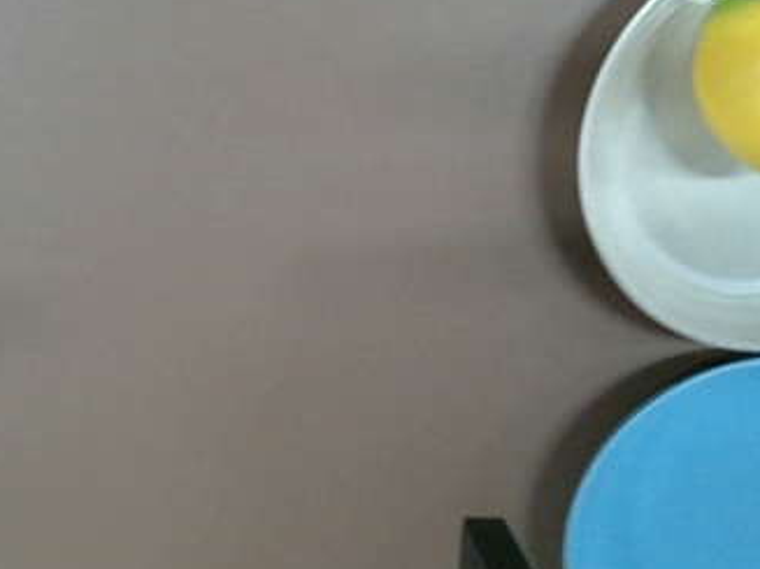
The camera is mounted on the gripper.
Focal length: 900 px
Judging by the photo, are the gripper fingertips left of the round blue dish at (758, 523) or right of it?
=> Left
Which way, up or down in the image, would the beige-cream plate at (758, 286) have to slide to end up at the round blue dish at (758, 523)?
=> Down
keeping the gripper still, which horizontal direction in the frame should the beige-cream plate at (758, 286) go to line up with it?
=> Left
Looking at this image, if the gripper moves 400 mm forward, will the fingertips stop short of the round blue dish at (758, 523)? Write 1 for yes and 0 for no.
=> 0
